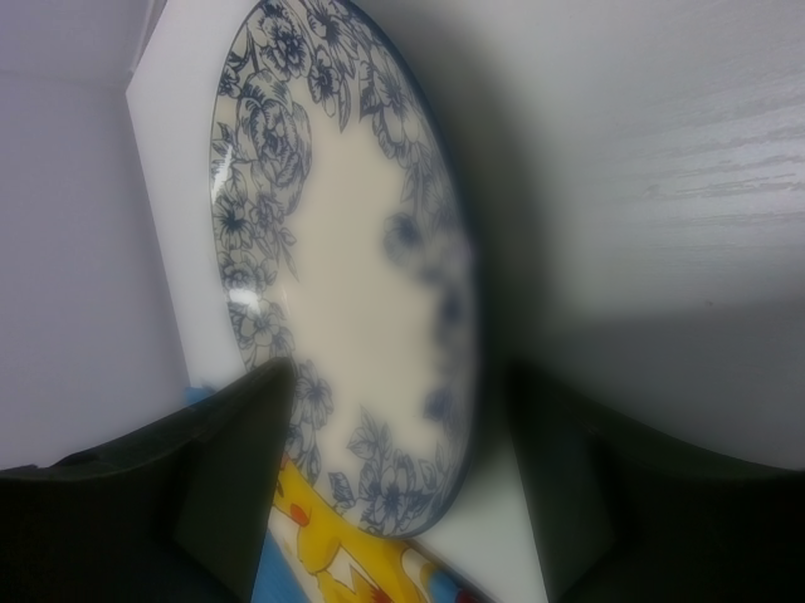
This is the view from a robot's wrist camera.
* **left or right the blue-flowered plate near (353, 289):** Left
